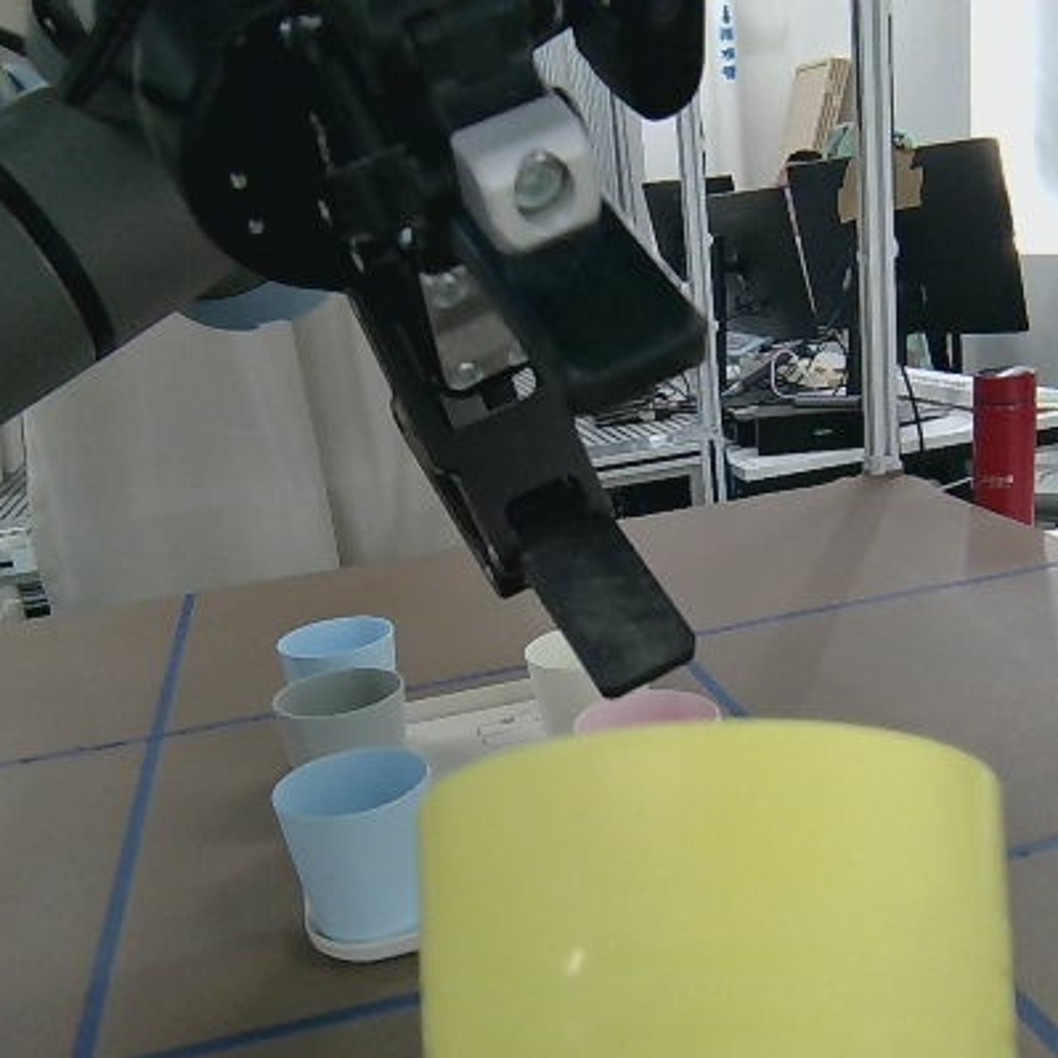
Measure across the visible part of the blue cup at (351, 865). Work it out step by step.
True size ≈ 9.5 cm
Edges: (351, 751), (351, 942)
Apparent size = 942 − 751 = 191 px
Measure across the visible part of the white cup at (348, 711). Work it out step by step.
True size ≈ 7.1 cm
Edges: (279, 724), (404, 701)
Apparent size = √((404 − 279)² + (724 − 701)²) = 127 px
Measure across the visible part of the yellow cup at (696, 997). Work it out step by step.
True size ≈ 6.1 cm
Edges: (422, 997), (1011, 997)
Apparent size = 1011 − 422 = 589 px
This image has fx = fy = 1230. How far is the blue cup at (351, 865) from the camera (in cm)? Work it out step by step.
Distance = focal length × true size / apparent size = 1230 × 9.5 / 191 = 61.2 cm
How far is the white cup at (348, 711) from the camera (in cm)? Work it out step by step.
Distance = focal length × true size / apparent size = 1230 × 7.1 / 127 = 68.8 cm
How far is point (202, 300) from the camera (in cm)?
38.0
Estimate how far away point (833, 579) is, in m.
1.090
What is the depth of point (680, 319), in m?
0.241
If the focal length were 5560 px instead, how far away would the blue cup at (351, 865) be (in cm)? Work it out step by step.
Distance = focal length × true size / apparent size = 5560 × 9.5 / 191 = 276.5 cm
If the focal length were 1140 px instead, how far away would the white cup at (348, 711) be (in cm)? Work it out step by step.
Distance = focal length × true size / apparent size = 1140 × 7.1 / 127 = 63.7 cm
